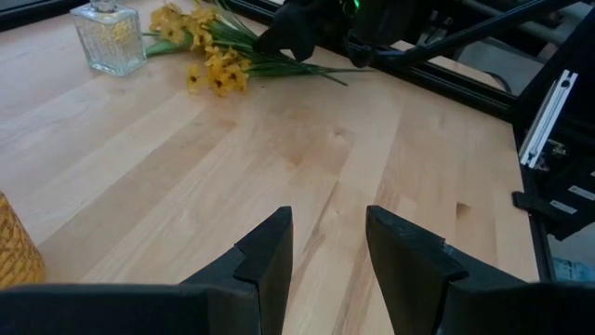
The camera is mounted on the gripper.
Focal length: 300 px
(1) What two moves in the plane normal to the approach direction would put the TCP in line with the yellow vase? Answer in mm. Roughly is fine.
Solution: left: 188 / down: 64
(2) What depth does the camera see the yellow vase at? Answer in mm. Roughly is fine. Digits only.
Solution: 191
